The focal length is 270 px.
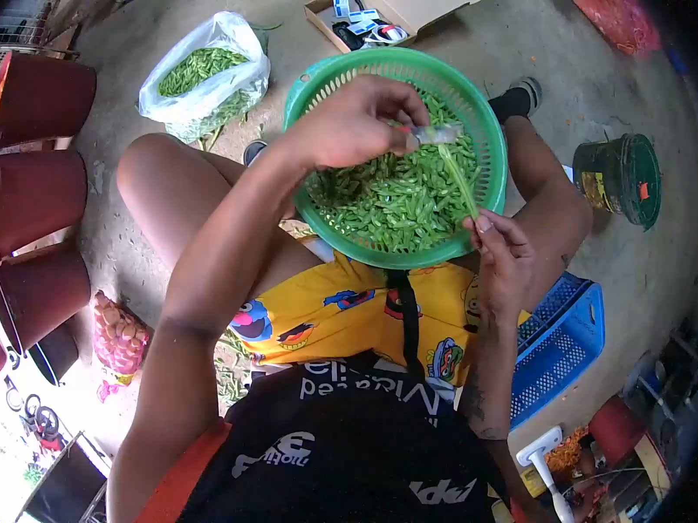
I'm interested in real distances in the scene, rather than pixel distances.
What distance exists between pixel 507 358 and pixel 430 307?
0.494 feet

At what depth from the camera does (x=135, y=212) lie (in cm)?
25.5

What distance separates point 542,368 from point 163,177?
1176mm

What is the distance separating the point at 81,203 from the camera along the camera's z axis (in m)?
0.750

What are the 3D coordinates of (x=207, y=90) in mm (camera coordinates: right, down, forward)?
(-332, -423, 489)

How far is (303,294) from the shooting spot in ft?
1.189

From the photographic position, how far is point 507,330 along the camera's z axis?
0.892ft

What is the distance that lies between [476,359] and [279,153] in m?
0.341

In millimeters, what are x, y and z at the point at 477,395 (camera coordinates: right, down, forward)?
(186, 186, 313)

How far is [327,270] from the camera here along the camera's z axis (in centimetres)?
40.1

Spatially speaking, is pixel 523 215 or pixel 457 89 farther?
pixel 523 215

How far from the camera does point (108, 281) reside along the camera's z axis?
2.741 feet

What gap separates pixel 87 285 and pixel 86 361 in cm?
71.4

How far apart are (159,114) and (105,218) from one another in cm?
59.2

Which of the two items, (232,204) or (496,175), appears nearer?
(232,204)

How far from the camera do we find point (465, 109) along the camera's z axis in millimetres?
340

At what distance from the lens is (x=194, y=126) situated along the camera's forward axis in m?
0.586

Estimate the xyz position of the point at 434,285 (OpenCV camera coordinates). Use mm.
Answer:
(138, 37, 416)

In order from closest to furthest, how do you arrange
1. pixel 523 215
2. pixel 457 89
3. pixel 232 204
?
pixel 232 204
pixel 457 89
pixel 523 215

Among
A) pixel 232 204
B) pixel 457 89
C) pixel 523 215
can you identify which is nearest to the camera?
pixel 232 204

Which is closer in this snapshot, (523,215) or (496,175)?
(496,175)

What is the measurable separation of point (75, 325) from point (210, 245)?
1712 mm

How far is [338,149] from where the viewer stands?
0.203 meters
